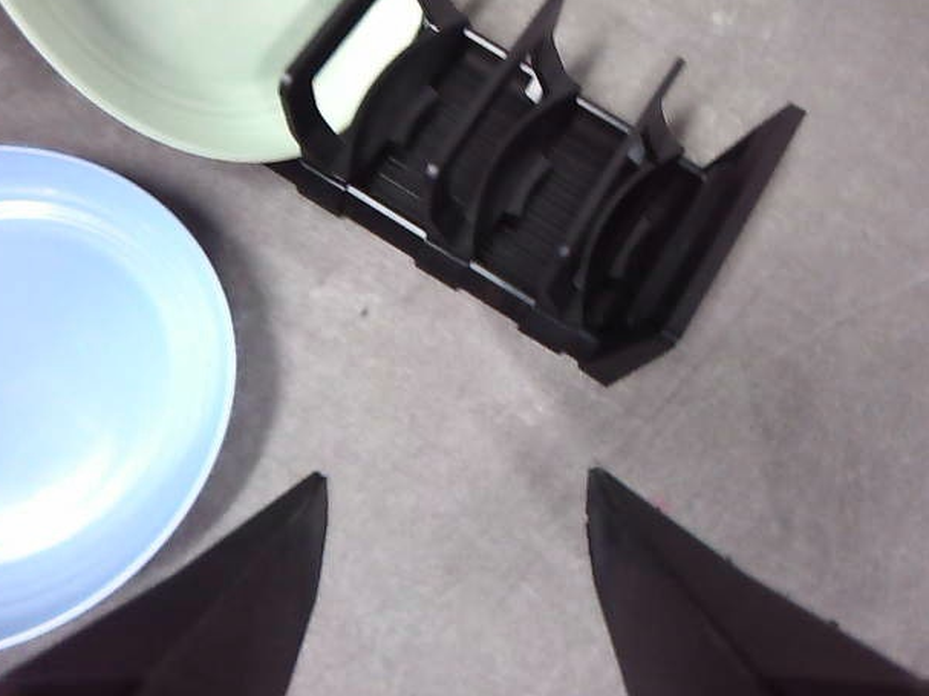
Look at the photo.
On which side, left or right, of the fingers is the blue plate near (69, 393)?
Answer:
left
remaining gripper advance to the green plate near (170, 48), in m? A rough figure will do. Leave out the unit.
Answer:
0.20
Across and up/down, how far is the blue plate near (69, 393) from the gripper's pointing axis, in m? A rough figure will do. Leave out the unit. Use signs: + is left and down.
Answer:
0.16, 0.06
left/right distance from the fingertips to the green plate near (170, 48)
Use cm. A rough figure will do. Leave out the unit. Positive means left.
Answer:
12
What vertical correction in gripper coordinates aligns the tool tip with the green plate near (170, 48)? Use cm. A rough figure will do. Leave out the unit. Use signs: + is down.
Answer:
-8
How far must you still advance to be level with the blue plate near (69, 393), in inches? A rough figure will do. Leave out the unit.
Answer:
6
